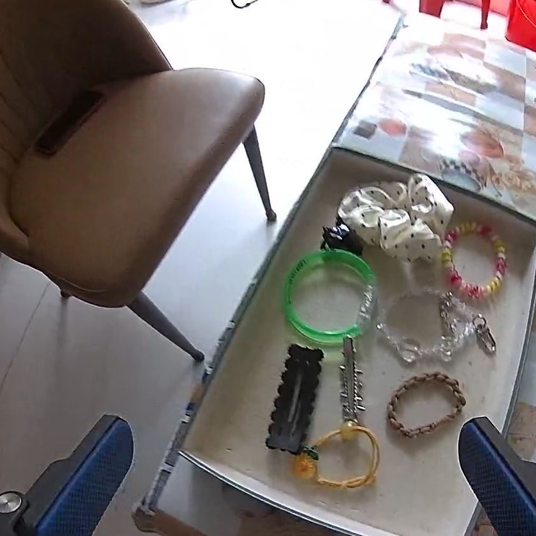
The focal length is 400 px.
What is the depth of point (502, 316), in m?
0.31
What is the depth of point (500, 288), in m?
0.32
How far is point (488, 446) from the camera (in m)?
0.09
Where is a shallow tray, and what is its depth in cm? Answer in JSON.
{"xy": [420, 505], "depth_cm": 26.0}
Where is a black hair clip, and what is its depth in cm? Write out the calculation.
Pixel: (296, 395)
Edges: (283, 450), (306, 348)
Size in pixels = sqrt((306 - 283)**2 + (450 - 348)**2) = 105 px
Actual size ~ 7.9 cm
Depth = focal length * actual size / size in pixels = 400 * 7.9 / 105 = 30.1 cm
